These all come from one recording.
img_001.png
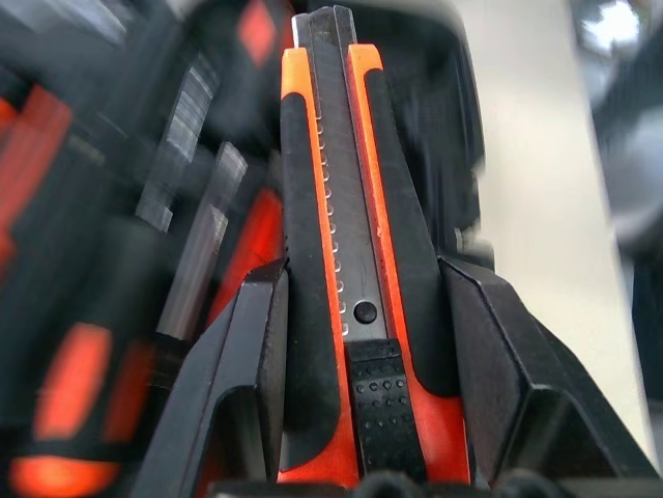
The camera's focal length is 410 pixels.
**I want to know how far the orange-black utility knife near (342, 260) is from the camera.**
About 9.6 cm

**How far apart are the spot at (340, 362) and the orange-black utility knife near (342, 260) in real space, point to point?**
About 2.4 cm

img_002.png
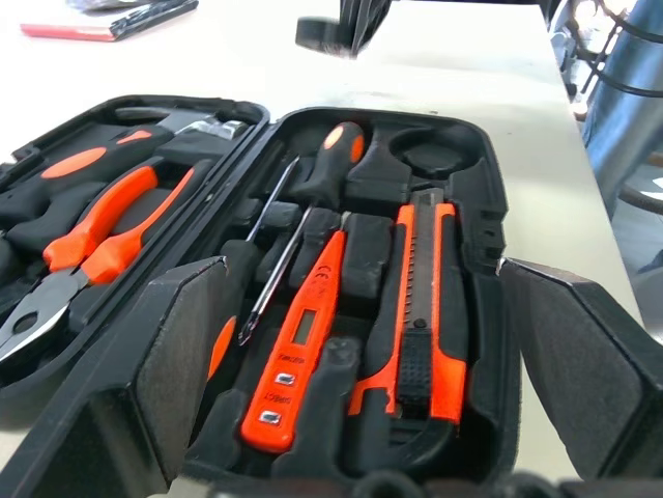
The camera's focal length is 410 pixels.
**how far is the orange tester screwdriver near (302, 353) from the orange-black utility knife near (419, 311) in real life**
About 5.0 cm

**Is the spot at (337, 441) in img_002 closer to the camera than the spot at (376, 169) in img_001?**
No

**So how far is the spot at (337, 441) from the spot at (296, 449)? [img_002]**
About 1.3 cm

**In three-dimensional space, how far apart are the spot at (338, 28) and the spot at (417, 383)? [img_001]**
About 11.3 cm

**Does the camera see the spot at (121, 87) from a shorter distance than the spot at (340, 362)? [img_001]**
No

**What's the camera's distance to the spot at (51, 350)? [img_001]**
About 11.9 cm

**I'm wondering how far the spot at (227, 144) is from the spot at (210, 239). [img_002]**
About 9.3 cm

